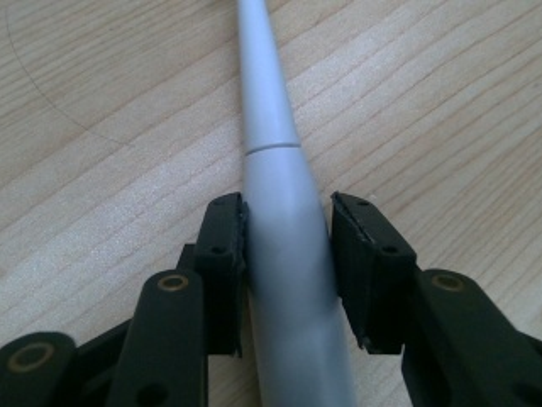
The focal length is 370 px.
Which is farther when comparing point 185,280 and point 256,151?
point 256,151

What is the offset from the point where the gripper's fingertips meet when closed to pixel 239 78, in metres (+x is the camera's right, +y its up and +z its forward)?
(-0.013, 0.047, 0.002)

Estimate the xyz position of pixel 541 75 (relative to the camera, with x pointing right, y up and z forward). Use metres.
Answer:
(0.092, 0.044, 0.131)

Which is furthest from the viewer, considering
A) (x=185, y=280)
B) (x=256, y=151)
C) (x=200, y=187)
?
(x=200, y=187)

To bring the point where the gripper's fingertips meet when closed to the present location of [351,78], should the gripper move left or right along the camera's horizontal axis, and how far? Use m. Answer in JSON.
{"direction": "right", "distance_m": 0.023}

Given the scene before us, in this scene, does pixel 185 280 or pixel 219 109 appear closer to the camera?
pixel 185 280

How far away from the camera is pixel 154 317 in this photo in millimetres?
60

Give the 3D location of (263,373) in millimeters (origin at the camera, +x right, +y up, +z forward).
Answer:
(-2, -40, 86)

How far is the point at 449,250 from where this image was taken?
121 mm

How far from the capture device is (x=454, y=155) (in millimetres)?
124

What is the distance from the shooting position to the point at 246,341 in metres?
0.096

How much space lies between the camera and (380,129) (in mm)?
121

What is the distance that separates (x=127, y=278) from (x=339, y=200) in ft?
0.215

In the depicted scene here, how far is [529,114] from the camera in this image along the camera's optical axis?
0.129 meters

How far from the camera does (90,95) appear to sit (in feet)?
0.360

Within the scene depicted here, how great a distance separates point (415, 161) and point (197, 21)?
84 mm

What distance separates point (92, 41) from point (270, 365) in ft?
0.352

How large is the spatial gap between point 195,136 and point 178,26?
0.036 meters

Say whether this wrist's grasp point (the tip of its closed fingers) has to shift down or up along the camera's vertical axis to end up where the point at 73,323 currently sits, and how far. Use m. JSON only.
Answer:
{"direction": "down", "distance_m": 0.027}

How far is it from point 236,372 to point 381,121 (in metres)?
0.089

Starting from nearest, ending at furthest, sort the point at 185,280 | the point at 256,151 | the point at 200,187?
the point at 185,280
the point at 256,151
the point at 200,187

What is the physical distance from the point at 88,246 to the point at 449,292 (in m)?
0.094

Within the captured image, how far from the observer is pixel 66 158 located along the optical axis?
0.107 metres

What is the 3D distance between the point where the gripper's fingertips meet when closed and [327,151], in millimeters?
29

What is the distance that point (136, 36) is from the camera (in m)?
0.113

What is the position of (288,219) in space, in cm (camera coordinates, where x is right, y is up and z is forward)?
(0.4, -0.4, 8.7)

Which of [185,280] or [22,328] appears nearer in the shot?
[185,280]
